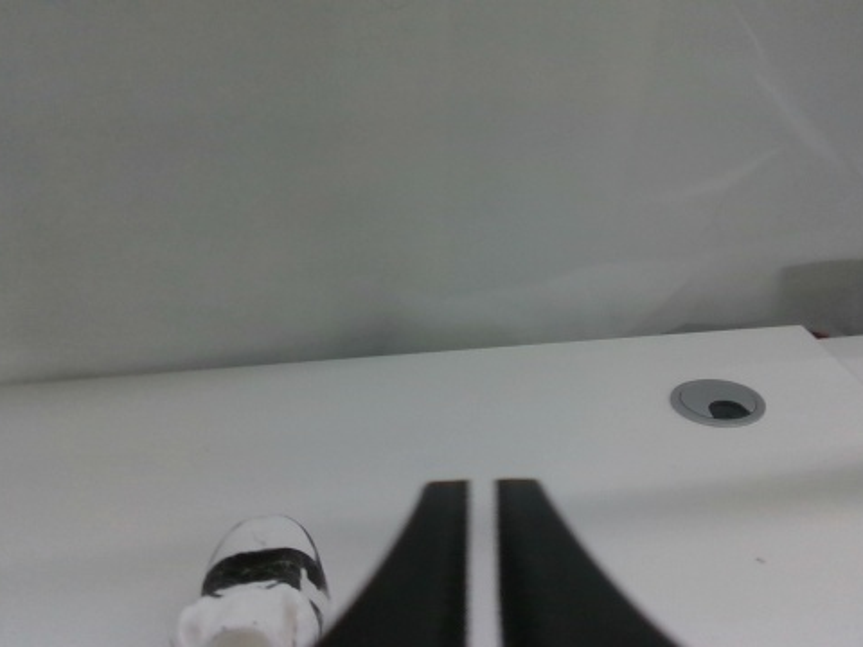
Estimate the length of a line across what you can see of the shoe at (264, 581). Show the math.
Actual size ≈ 4.8 cm
Opposite edges: (204, 581), (326, 581)
Size in the image = 326 - 204 = 122 px
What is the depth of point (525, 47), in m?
0.538
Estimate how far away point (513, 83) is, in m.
0.547
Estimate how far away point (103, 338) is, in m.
0.585
